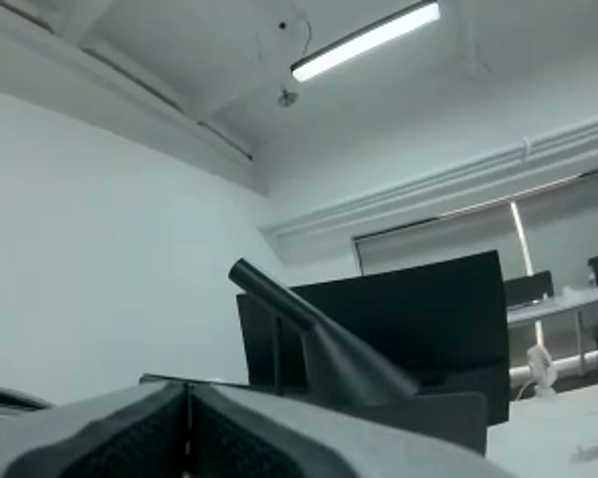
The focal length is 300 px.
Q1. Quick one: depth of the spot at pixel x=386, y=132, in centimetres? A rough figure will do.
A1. 345 cm.

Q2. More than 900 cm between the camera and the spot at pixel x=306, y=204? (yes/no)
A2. No.

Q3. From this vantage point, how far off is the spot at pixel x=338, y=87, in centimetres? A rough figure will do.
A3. 331 cm.

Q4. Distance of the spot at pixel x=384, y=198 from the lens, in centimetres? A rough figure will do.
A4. 316 cm.

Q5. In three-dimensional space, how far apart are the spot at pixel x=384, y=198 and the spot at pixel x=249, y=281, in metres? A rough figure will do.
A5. 2.87 m.

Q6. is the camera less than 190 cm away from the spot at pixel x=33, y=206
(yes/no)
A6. Yes.

